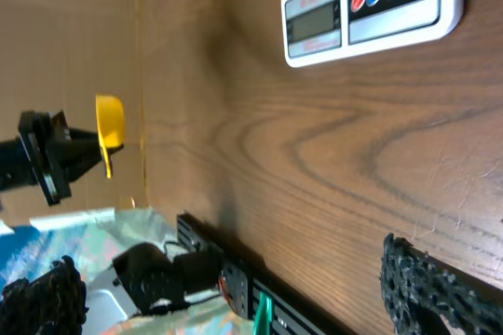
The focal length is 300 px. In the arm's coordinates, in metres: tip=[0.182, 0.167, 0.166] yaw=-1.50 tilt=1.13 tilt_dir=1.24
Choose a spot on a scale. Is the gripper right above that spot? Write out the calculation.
Scale: at (336, 29)
Spot straight below the gripper: (493, 216)
Offset right in the picture ≈ -0.100 m
Offset up in the picture ≈ 0.137 m
Picture right, in the arm's axes = (cos(yaw), sin(yaw)) = (cos(-1.50), sin(-1.50)) = (0.071, -0.997)
Picture up, in the arm's axes = (-sin(yaw), cos(yaw)) = (0.997, 0.071)
Move = offset right · picture right + offset up · picture up = -0.100 · (0.071, -0.997) + 0.137 · (0.997, 0.071) = (0.129, 0.109) m
Target = tip + move = (0.182, 0.167) + (0.129, 0.109) = (0.311, 0.276) m
Length of the move = √(0.129² + 0.109²) = 0.169 m
Lined up (within 0.02 m)? 0.169 ≥ 0.02, so no
